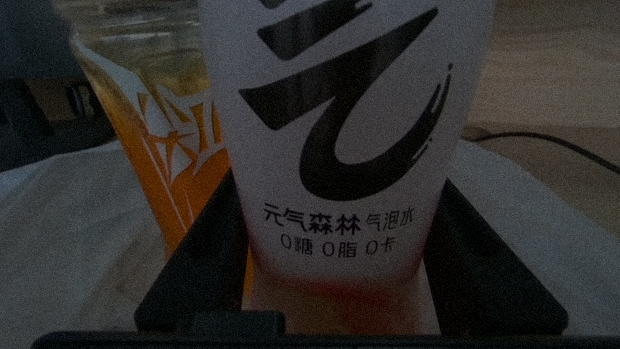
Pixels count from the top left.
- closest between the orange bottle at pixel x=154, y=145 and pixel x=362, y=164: Pixel x=362, y=164.
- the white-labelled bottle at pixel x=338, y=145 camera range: 63mm.
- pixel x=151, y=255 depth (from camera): 206mm.
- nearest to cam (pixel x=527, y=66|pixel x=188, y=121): Pixel x=188, y=121.
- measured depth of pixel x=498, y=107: 375mm.
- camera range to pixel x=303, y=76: 56mm.
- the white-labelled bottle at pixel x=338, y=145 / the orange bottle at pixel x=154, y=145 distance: 95mm.
